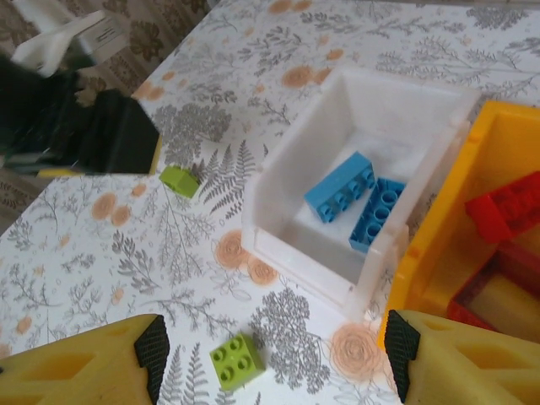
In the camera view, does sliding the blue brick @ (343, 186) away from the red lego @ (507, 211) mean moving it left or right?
left

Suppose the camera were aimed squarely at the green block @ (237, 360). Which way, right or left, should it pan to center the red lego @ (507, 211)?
right

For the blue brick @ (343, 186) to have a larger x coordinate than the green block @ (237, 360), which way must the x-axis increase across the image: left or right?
right

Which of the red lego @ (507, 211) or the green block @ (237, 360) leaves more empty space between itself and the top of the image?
the green block

